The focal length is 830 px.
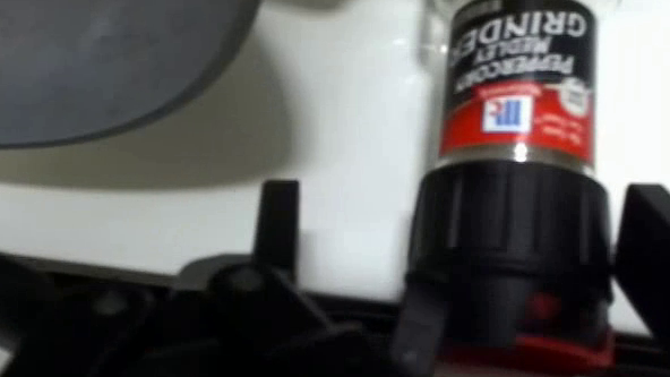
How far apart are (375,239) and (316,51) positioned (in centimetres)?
5.6

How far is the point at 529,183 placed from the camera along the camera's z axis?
16.4 centimetres

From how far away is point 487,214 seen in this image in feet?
0.535

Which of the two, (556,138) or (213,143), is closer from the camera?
(556,138)

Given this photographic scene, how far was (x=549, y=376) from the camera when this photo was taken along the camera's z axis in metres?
0.160

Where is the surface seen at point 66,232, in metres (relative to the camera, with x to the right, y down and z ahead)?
(-0.080, 0.013, 0.245)

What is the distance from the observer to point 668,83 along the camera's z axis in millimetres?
227

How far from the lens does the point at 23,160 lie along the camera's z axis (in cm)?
24.6

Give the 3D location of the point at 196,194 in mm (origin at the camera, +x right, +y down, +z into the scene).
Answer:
(-41, 2, 241)

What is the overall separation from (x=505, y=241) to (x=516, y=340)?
0.018m

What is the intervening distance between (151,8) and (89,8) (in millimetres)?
18

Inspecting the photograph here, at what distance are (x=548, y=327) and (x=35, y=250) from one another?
15.8 cm

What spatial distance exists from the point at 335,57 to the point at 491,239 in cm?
9.4

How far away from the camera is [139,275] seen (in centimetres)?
24.0

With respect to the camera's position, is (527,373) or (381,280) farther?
(381,280)

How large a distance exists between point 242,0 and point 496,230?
6.8 cm

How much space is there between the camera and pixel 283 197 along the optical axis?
6.03 inches

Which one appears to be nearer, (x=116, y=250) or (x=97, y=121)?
(x=97, y=121)

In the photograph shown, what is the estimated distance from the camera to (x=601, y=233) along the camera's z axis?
0.547ft

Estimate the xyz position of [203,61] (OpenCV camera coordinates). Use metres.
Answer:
(-0.023, -0.022, 0.141)

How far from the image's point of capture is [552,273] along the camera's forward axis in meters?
0.157
